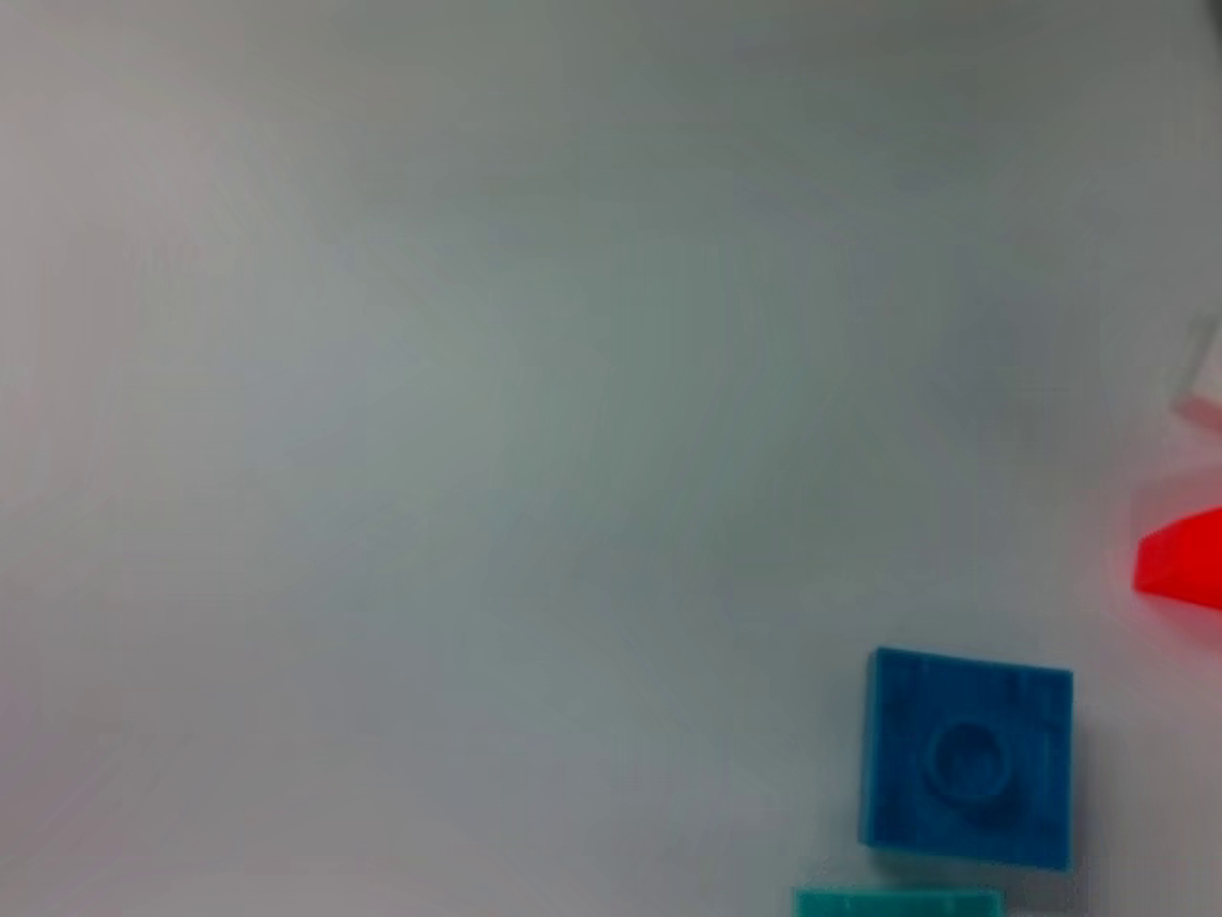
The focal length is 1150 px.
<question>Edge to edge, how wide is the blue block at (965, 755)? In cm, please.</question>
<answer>3.4 cm</answer>
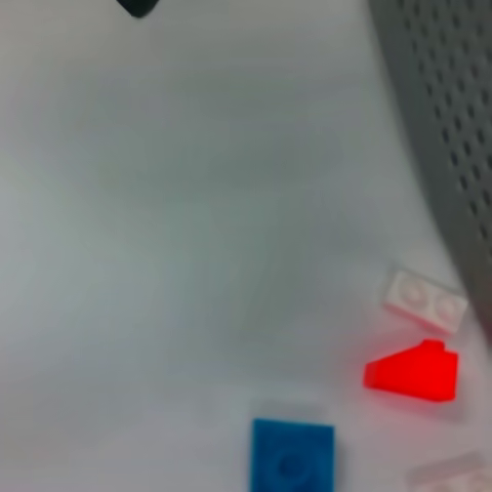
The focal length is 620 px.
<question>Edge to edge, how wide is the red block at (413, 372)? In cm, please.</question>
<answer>2.0 cm</answer>
